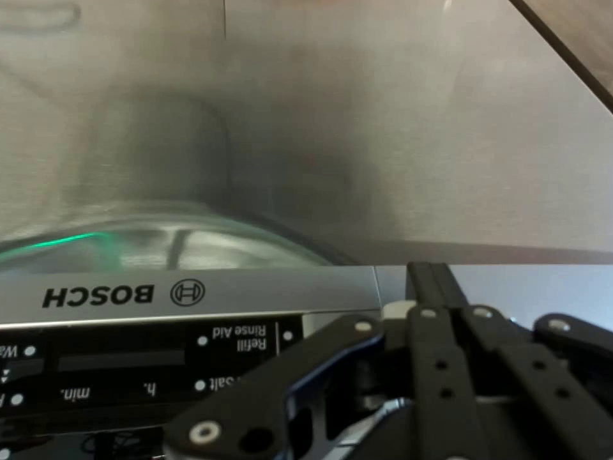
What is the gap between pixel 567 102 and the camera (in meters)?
0.31

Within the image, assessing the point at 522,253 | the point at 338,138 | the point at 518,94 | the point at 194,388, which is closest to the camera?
the point at 194,388

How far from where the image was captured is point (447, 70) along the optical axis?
1.087 ft

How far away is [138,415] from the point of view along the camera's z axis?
14.6 centimetres

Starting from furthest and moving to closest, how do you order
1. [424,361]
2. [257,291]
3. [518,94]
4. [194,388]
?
[518,94], [257,291], [194,388], [424,361]

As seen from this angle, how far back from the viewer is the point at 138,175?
0.23 meters

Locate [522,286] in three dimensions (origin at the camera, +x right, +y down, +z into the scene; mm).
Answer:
(91, 24, 191)

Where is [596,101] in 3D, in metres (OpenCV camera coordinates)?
(0.208, -0.092, 0.319)

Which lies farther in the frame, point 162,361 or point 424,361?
point 162,361

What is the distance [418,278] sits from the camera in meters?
0.15

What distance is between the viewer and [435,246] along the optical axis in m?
0.21

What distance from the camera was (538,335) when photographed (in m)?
0.11

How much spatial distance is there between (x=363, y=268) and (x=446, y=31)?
0.915ft

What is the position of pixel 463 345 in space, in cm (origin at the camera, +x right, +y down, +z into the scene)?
(4.0, 2.9, 11.5)

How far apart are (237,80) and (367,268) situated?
172 millimetres

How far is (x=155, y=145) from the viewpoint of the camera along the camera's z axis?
0.822 feet

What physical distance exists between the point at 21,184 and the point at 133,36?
6.06 inches

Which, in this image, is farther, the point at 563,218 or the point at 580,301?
the point at 563,218

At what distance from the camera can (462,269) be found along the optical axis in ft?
0.63

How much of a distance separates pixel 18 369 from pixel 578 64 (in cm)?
41.6

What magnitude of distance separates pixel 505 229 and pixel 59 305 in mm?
192

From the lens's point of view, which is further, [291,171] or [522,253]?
[291,171]

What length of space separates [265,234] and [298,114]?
0.10m
